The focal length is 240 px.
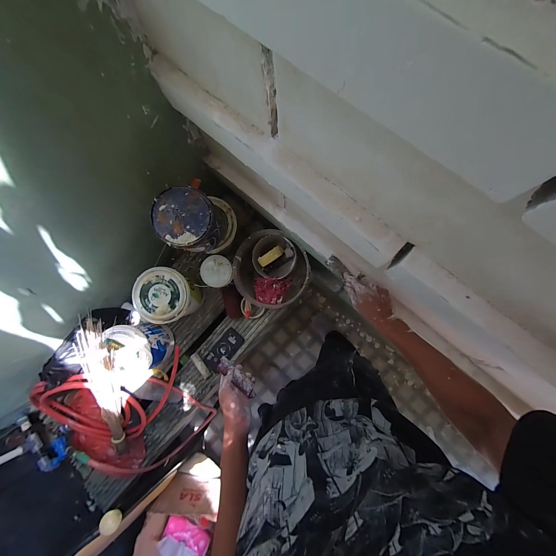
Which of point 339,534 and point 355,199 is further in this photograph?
point 355,199

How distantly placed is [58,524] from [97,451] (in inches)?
7.55

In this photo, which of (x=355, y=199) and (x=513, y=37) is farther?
(x=355, y=199)

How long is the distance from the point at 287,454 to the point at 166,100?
72.1 cm

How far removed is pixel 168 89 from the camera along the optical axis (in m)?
0.48

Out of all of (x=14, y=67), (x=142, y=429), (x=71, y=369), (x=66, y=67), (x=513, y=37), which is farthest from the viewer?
(x=142, y=429)

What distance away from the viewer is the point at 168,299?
770 millimetres

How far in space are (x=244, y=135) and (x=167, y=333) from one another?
769mm

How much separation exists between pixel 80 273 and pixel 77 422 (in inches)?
25.83

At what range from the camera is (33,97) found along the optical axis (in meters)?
0.38

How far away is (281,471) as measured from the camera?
329 millimetres

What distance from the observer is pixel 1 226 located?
1.472ft

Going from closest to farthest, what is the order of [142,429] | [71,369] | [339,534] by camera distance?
[339,534]
[71,369]
[142,429]

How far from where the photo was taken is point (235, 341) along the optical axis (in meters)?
0.92

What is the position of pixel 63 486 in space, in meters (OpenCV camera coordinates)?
(-0.757, 0.734, 0.848)

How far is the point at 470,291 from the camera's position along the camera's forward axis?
367mm

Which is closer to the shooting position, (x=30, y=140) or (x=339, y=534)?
(x=339, y=534)

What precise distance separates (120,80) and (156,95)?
7.7cm

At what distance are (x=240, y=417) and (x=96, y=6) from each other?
2.396ft

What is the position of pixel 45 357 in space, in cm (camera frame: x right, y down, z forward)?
(-75.7, 25.9, 78.5)

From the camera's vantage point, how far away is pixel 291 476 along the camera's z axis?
32.1 cm

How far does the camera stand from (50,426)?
0.95m

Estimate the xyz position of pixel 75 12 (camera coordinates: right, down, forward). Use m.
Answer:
(-0.290, -0.379, 0.344)
